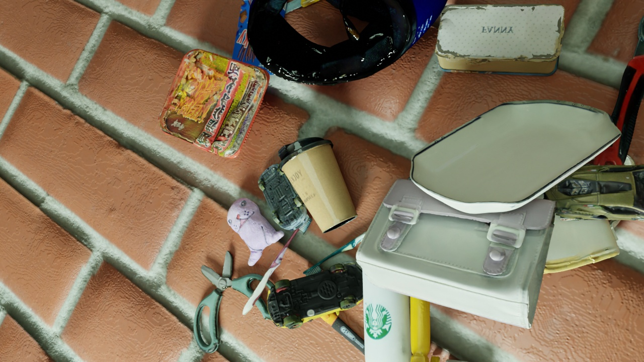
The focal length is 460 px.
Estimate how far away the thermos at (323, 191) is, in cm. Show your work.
Opposite edges: (300, 140), (332, 230)
True span across the view: about 14.8 cm
Apparent span = sqrt((332 - 300)^2 + (230 - 140)^2) = 96 px
Depth = focal length * true span / apparent span = 460 * 14.8 / 96 = 70.9 cm
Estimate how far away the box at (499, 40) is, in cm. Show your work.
Opposite edges: (437, 39), (562, 39)
True span across the view: about 18.1 cm
Apparent span = 562 - 437 = 125 px
Depth = focal length * true span / apparent span = 460 * 18.1 / 125 = 66.6 cm
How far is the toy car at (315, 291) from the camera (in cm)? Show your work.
Opposite edges: (267, 309), (362, 282)
True span across the view: about 14.8 cm
Apparent span = sqrt((362 - 267)^2 + (309 - 282)^2) = 99 px
Depth = focal length * true span / apparent span = 460 * 14.8 / 99 = 68.8 cm
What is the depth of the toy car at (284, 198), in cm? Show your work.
Opposite edges: (265, 170), (303, 232)
True span across the view: about 12.1 cm
Apparent span = sqrt((303 - 265)^2 + (232 - 170)^2) = 73 px
Depth = focal length * true span / apparent span = 460 * 12.1 / 73 = 76.2 cm
